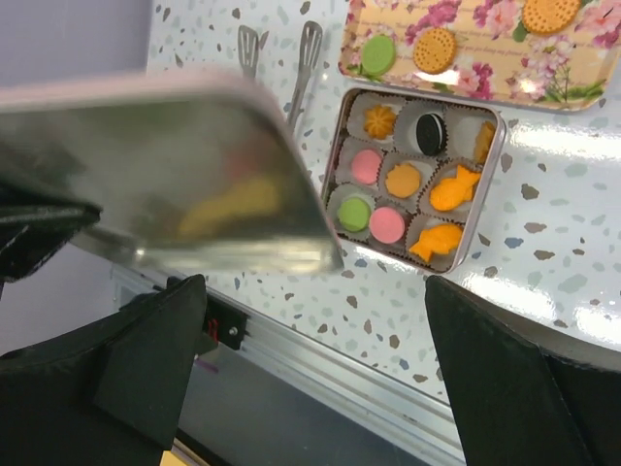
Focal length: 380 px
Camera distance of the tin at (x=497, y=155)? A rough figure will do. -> About 40 centimeters.
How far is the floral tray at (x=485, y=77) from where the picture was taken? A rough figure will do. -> About 41 centimeters.
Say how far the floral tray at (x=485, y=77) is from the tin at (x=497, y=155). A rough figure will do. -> About 9 centimeters.
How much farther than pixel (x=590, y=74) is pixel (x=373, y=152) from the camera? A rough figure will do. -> About 11 centimeters.
